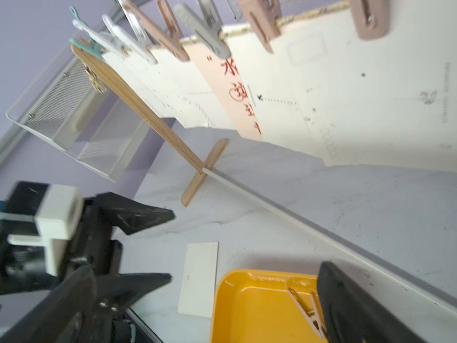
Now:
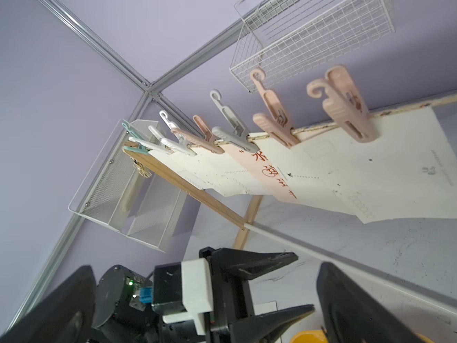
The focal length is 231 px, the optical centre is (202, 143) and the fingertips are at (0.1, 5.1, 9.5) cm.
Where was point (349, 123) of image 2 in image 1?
out of view
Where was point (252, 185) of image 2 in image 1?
[216, 115]
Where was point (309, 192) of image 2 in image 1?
[277, 124]
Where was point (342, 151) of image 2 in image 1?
[333, 55]
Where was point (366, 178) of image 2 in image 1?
[349, 103]
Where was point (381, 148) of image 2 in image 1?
[385, 52]
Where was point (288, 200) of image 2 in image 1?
[252, 137]
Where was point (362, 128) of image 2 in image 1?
[376, 4]
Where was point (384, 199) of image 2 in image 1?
[361, 136]
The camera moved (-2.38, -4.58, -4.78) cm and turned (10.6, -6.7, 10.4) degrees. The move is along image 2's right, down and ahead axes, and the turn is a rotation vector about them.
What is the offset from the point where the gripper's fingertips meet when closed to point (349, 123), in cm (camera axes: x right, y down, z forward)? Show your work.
Match in image 1: out of view, so can't triangulate
Depth ≈ 16.1 cm
Right of the camera = (x - centre x) * depth / focal length = (349 - 202) * 16.1 / 231 = 10.2 cm
Down from the camera = (y - centre y) * depth / focal length = (123 - 143) * 16.1 / 231 = -1.4 cm
Offset = (right, down, depth) - fingertips = (10.2, -1.4, 16.1) - (0.1, 5.1, 9.5) = (10.1, -6.5, 6.6) cm
Between the fingers? no
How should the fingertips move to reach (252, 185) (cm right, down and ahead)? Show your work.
Match in image 1: (216, 115)
Lens distortion: small, but non-square pixels can throw off triangulation
Depth ≈ 35.3 cm
Right of the camera ≈ 7.6 cm
Down from the camera ≈ 6.0 cm
Offset = (right, down, depth) - fingertips = (7.6, 6.0, 35.3) - (0.1, 5.1, 9.5) = (7.5, 0.9, 25.8) cm
Between the fingers? no
